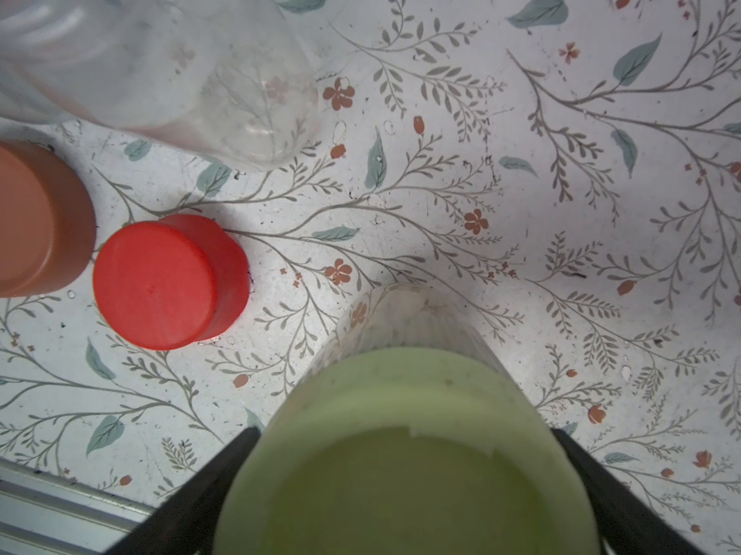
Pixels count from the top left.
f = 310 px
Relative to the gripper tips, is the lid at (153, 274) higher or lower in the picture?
Higher
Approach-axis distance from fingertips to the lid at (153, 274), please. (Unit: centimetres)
About 7.9 centimetres
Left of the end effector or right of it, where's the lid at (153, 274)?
Left
